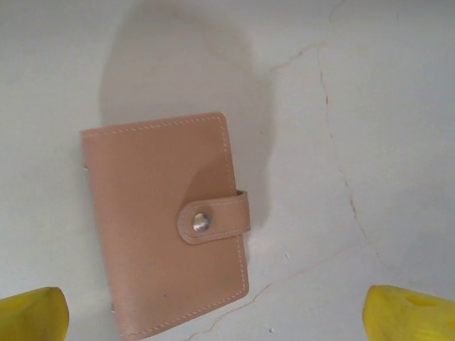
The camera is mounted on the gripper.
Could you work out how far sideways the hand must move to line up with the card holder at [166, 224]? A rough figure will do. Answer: Left 2 cm.
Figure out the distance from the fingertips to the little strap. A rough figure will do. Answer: 7 cm.
